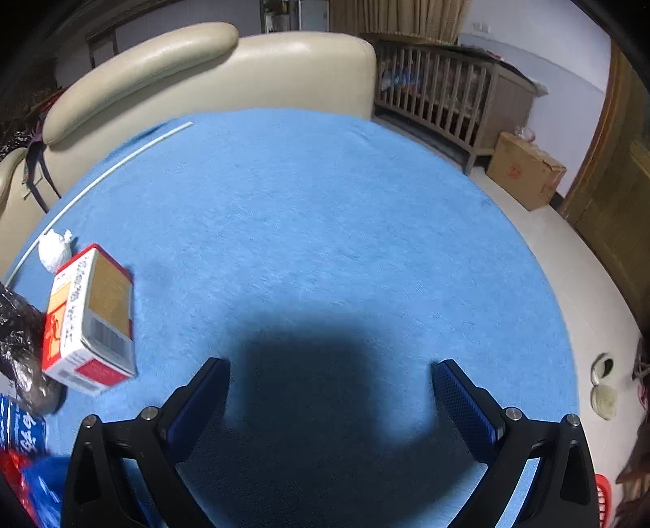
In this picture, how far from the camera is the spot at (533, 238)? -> The range from the camera to the spot at (533, 238) is 108.1 cm.
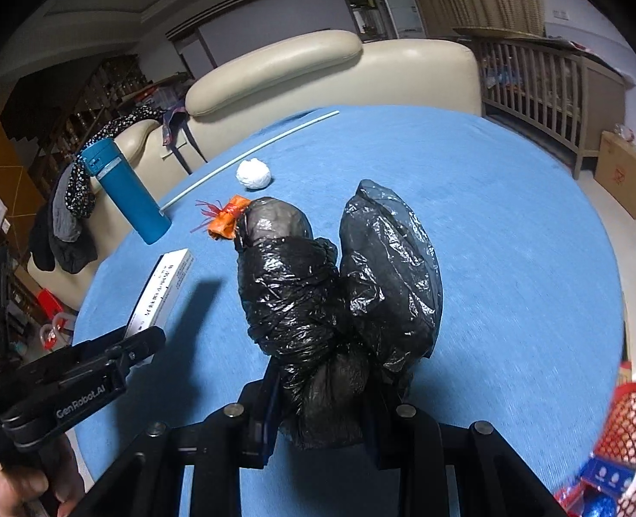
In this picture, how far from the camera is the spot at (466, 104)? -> The range from the camera to the spot at (466, 104) is 62.5 cm.
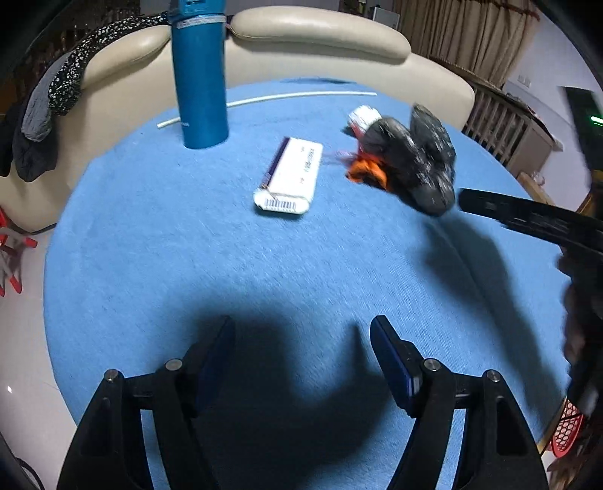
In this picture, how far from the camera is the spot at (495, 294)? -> The range from the camera to the spot at (495, 294) is 16.5 cm.
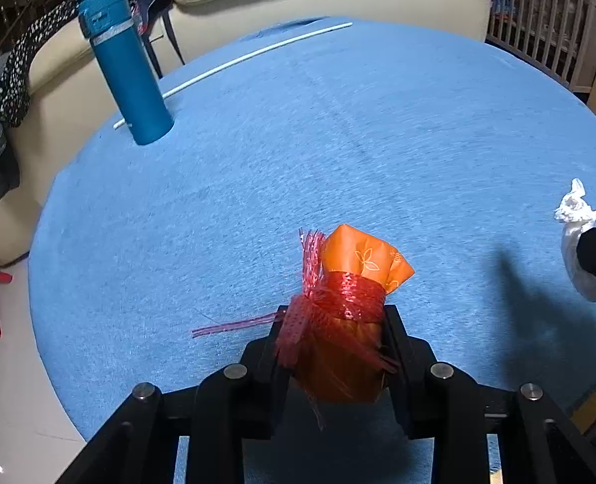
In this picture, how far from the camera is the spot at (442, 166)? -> The range from the camera to the spot at (442, 166) is 25.2 cm.
